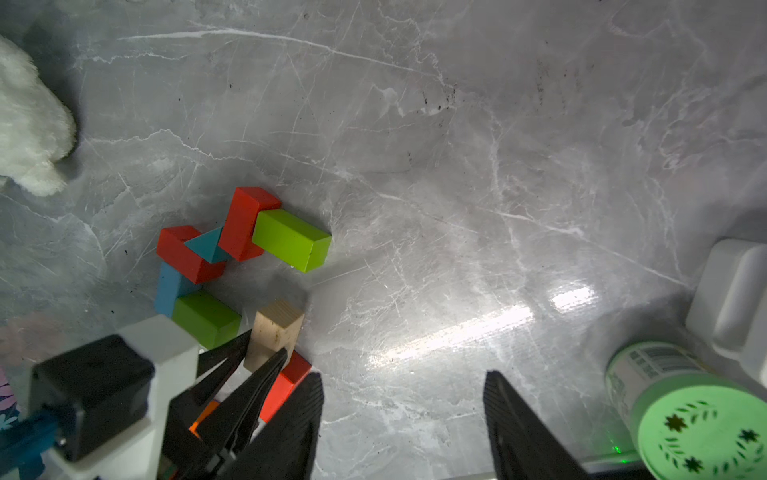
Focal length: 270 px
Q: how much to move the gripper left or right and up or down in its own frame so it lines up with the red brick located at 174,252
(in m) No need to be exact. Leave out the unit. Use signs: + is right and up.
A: [-0.23, -0.05]
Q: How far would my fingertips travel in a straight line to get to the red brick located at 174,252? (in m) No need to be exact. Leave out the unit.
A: 0.29
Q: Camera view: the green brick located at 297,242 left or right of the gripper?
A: left
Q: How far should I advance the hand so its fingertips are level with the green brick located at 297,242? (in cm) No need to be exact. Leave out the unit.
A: 14
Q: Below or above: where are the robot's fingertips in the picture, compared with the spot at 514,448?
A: above
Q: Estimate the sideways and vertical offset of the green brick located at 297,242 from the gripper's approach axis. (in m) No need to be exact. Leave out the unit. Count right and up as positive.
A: [-0.08, -0.02]
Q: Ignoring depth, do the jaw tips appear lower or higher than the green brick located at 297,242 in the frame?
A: lower
